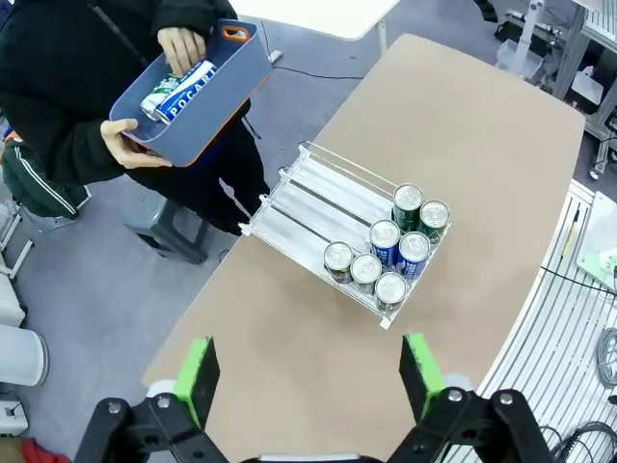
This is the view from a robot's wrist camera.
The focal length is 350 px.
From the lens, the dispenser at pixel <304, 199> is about 76 cm away.
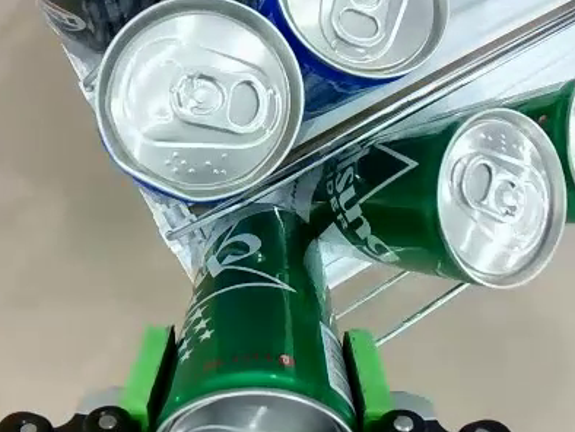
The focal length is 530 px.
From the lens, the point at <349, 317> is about 29 cm away.
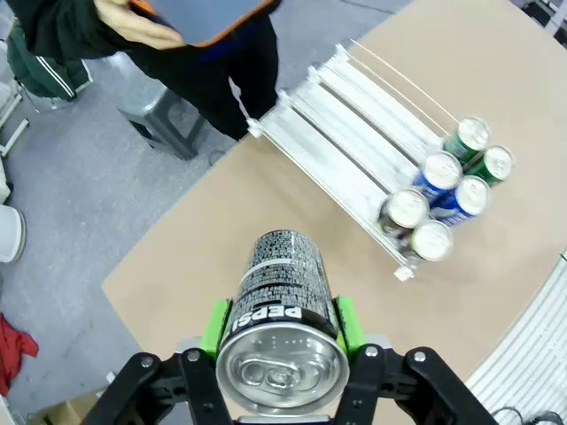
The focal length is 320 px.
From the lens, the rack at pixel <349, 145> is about 54 cm away.
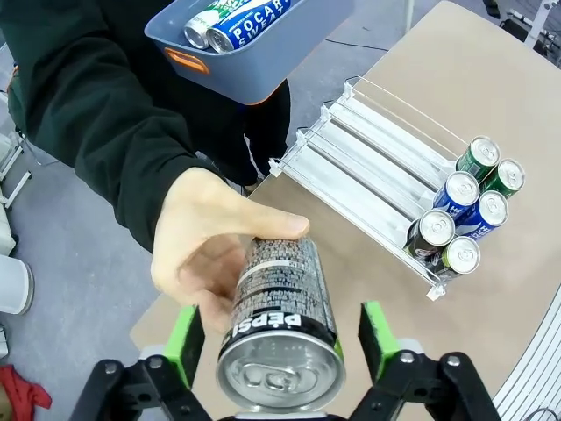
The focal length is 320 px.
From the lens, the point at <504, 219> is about 36 cm away.
